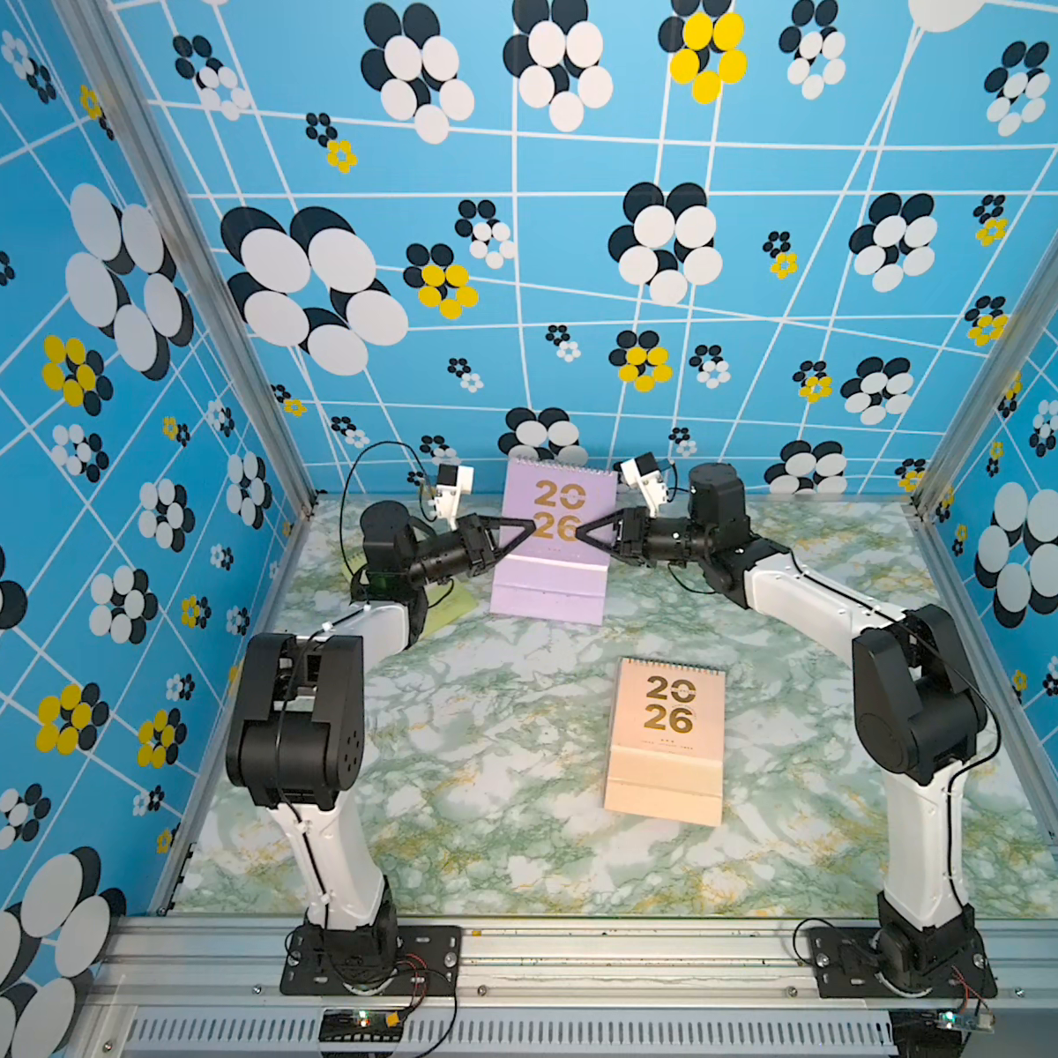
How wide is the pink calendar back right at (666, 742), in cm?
15.6
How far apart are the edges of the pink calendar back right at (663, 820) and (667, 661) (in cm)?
21.3
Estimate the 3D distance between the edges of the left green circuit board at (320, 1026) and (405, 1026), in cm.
9.9
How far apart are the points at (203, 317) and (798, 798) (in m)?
1.078
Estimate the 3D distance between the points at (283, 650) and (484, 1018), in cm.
48.7
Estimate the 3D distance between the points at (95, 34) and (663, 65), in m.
0.621
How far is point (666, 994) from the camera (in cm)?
75.1
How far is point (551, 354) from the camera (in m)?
1.047
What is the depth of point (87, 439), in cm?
72.7
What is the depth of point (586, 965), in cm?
76.7
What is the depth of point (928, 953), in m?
0.639
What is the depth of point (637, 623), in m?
1.054
